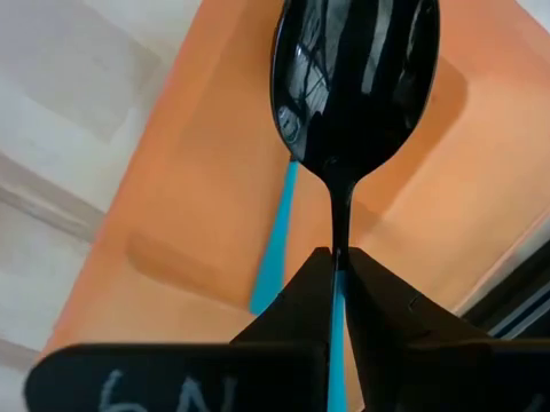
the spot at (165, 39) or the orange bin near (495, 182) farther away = The orange bin near (495, 182)
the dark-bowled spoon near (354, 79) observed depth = 8.1 centimeters
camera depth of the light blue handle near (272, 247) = 20.0 centimeters
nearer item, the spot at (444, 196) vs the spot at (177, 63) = The spot at (177, 63)
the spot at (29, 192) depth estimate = 17.6 centimeters
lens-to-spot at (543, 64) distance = 16.1 centimeters
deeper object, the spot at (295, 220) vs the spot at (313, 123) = The spot at (295, 220)
